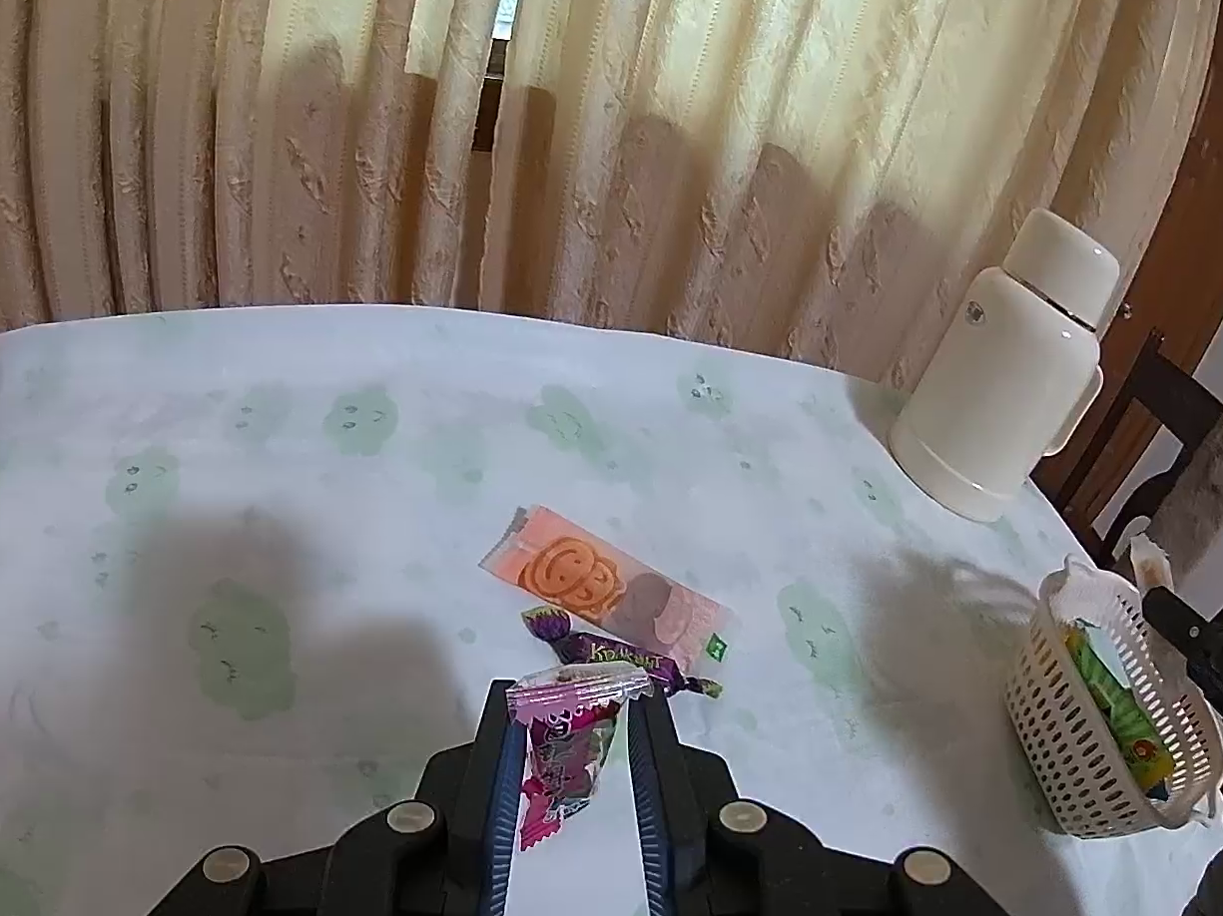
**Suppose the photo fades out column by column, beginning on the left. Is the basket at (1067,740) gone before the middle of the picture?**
no

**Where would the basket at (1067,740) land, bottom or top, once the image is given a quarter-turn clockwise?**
bottom

